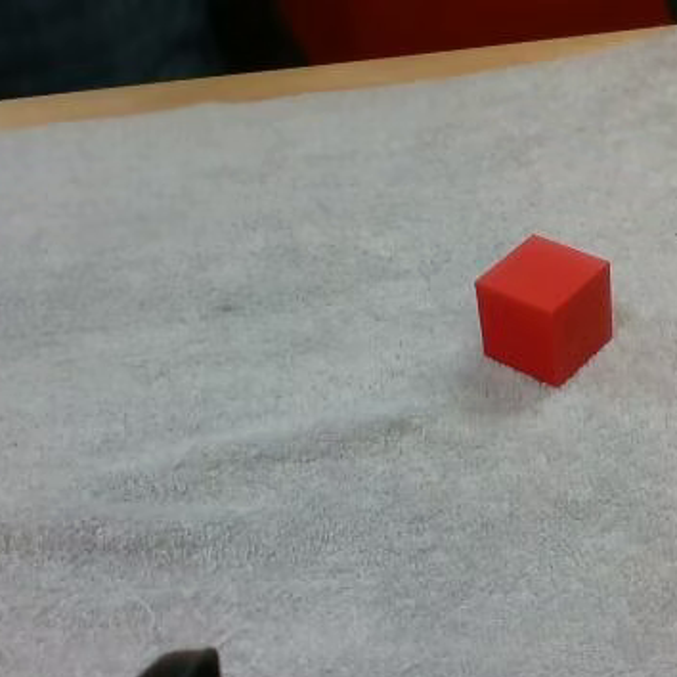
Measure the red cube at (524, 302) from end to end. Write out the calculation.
Physical size ≈ 6.1 cm
Edges: (477, 285), (610, 334)
Size in the image = √((610 - 477)² + (334 - 285)²) = 142 px
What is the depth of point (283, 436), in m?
0.475
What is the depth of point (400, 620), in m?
0.401
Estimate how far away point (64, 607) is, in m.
0.426
